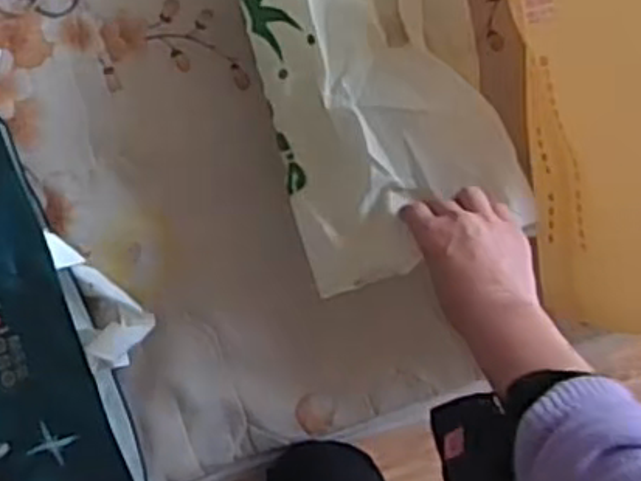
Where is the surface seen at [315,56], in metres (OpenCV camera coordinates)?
(-0.005, -0.152, 0.747)

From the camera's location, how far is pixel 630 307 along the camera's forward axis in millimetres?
756

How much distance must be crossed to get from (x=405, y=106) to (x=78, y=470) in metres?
0.431

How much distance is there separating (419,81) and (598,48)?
0.142 meters

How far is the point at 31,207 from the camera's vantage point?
804 millimetres

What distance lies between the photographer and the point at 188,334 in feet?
2.867

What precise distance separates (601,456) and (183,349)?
492mm

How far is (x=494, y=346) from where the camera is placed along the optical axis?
60.1 cm

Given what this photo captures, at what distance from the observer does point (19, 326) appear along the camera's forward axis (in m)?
0.813

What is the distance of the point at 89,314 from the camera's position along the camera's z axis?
842 mm

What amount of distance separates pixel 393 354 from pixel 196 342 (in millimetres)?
186

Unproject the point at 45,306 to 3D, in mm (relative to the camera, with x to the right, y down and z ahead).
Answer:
(-244, 57, 807)

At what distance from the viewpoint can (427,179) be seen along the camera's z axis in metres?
0.750

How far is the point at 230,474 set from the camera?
2.946ft

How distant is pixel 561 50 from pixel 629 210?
5.26 inches

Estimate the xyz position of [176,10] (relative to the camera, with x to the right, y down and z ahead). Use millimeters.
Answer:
(-133, -211, 818)

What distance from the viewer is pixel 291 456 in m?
0.891

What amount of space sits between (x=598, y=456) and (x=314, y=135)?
38.0 cm
